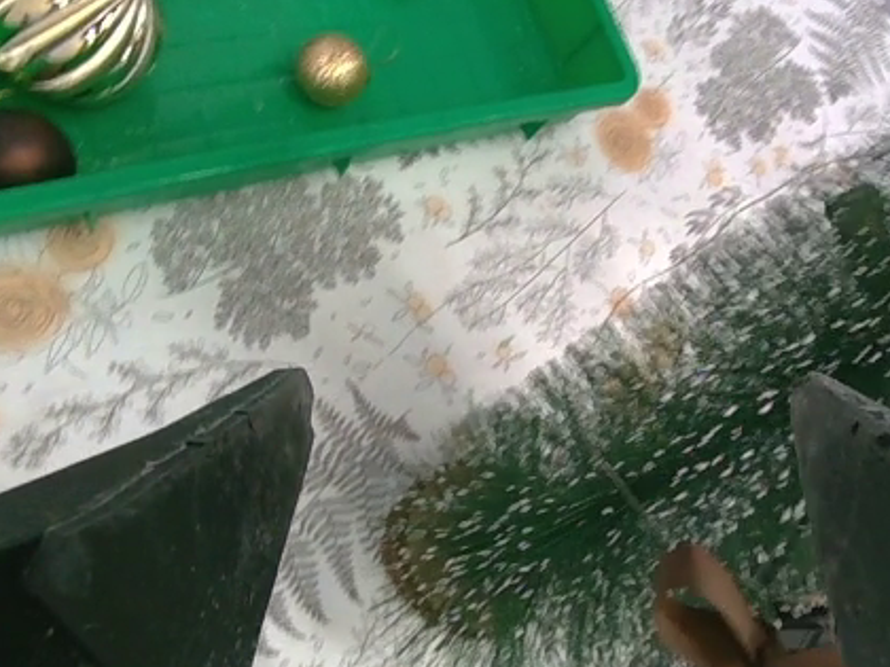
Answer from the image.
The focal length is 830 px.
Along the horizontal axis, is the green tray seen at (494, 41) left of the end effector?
yes

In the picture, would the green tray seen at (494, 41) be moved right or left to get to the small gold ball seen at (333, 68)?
left

